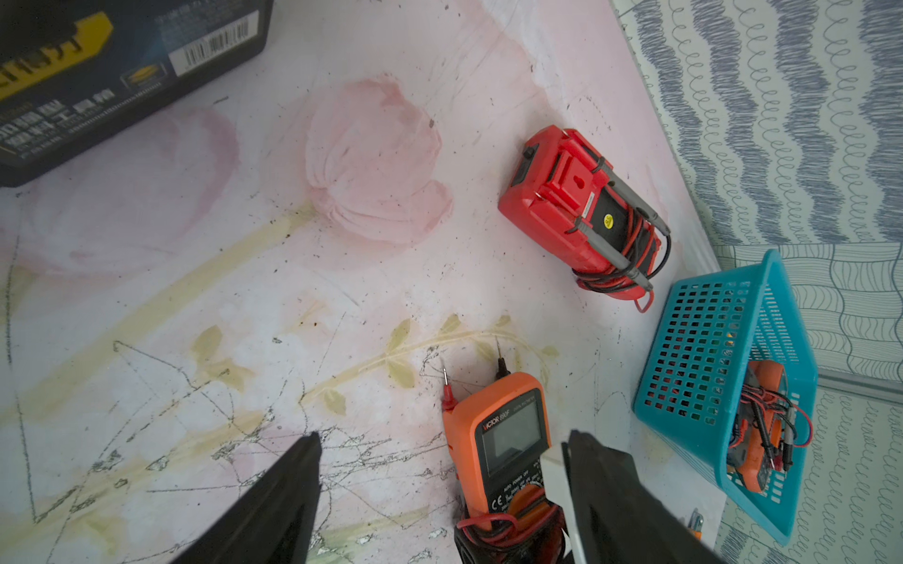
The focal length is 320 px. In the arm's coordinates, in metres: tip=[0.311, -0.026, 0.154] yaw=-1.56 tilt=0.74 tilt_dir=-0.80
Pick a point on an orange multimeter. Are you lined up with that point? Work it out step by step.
Orange multimeter: pixel (507, 438)
Where the gripper would land, going straight down: (332, 357)
Gap right in the image ≈ 0.115 m
Gap up in the image ≈ -0.063 m
Image right, in the arm's axes = (cos(yaw), sin(yaw)) = (cos(-1.56), sin(-1.56)) = (0.011, -1.000)
Image up, in the arm's axes = (-sin(yaw), cos(yaw)) = (1.000, 0.011)
Move = gap right × image right + gap up × image up = 0.115 × (0.011, -1.000) + (-0.063) × (1.000, 0.011) = (-0.062, -0.116) m
New position = tip + move = (0.311, -0.026) + (-0.062, -0.116) = (0.249, -0.142) m
Length of the move = √((-0.062)² + (-0.116)²) = 0.132 m
Lined up (within 0.02 m)? 0.132 ≥ 0.02, so no
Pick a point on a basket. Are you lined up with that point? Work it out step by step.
Basket: pixel (704, 361)
Where the gripper would land, going straight down: (332, 357)
Gap right in the image ≈ 0.403 m
Gap up in the image ≈ -0.044 m
Image right, in the arm's axes = (cos(yaw), sin(yaw)) = (cos(-1.56), sin(-1.56)) = (0.011, -1.000)
Image up, in the arm's axes = (-sin(yaw), cos(yaw)) = (1.000, 0.011)
Move = gap right × image right + gap up × image up = 0.403 × (0.011, -1.000) + (-0.044) × (1.000, 0.011) = (-0.040, -0.403) m
New position = tip + move = (0.311, -0.026) + (-0.040, -0.403) = (0.271, -0.429) m
Length of the move = √((-0.040)² + (-0.403)²) = 0.405 m
Lined up (within 0.02 m)? 0.405 ≥ 0.02, so no
